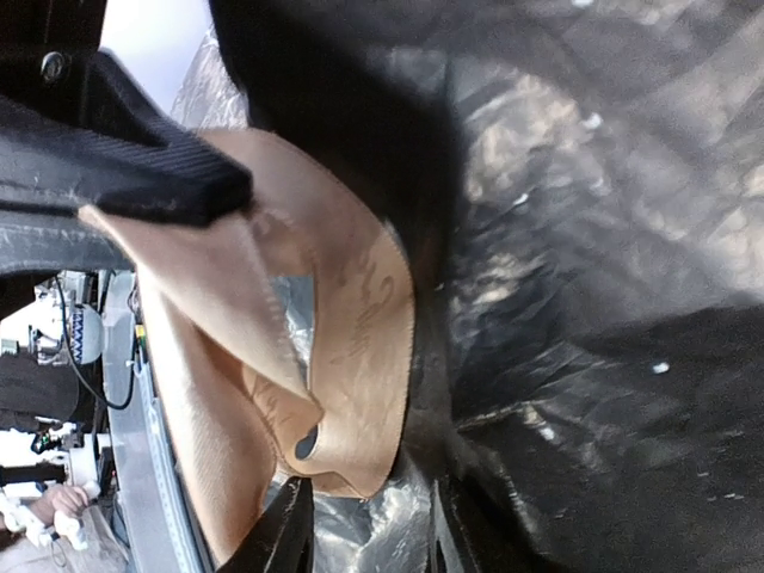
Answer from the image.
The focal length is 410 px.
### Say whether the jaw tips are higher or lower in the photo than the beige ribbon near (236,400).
lower

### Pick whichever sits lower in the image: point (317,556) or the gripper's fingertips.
point (317,556)

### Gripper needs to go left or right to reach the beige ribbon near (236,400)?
left

